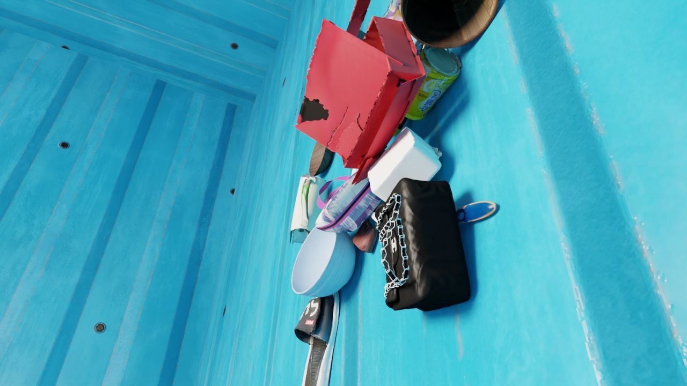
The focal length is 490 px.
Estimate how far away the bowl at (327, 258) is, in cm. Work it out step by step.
Endpoints: (315, 227), (315, 297)
True size ~ 12.9 cm
Size in pixels = 297 - 227 = 70 px
Depth = focal length * true size / size in pixels = 490 * 12.9 / 70 = 90.3 cm
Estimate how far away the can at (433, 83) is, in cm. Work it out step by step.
Endpoints: (433, 47), (416, 120)
True size ~ 11.5 cm
Size in pixels = sqrt((433 - 416)**2 + (120 - 47)**2) = 75 px
Depth = focal length * true size / size in pixels = 490 * 11.5 / 75 = 75.1 cm
